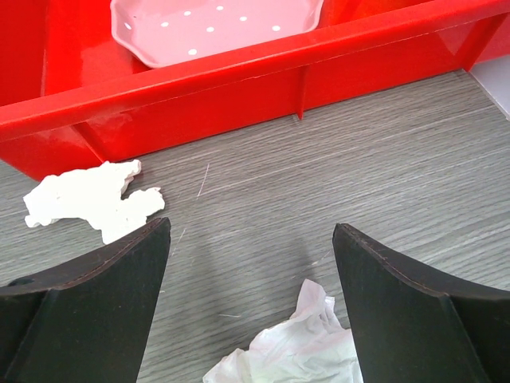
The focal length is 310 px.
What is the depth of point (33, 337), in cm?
6.1
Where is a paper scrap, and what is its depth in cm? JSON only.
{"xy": [88, 195], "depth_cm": 19.8}
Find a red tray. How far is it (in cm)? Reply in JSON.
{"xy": [82, 105], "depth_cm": 16.0}
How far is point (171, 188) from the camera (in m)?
0.22
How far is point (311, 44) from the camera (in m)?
0.17
